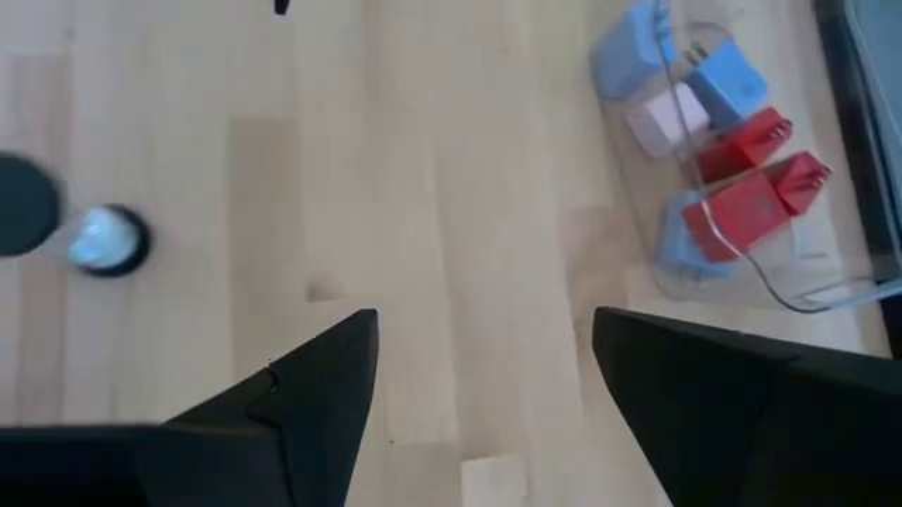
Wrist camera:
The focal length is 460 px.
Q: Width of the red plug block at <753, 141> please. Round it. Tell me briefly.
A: Looks like 0.03 m.
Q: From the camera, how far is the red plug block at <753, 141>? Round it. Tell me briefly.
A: 0.32 m.
